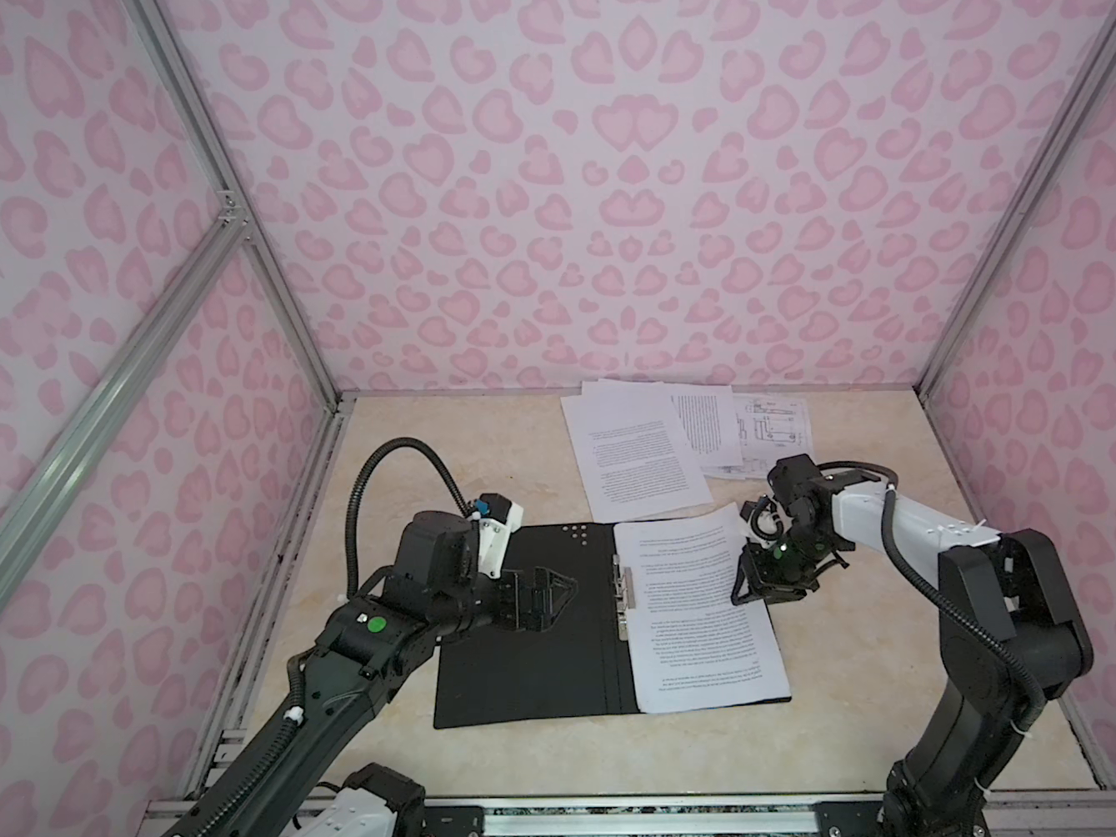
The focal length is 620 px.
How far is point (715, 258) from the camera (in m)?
1.051
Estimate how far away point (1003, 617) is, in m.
0.494
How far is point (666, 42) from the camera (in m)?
0.819
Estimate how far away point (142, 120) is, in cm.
77.5
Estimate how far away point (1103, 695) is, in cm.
85.2
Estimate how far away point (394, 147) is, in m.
0.909
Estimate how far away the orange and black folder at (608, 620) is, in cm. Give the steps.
Edge pixels: (602, 521), (613, 720)
Actual size ~ 31.2 cm
Apparent size = sqrt((613 - 602)**2 + (720 - 521)**2) = 199 px
Depth = focal length * actual size / apparent size = 620 * 31.2 / 199 = 97.2 cm
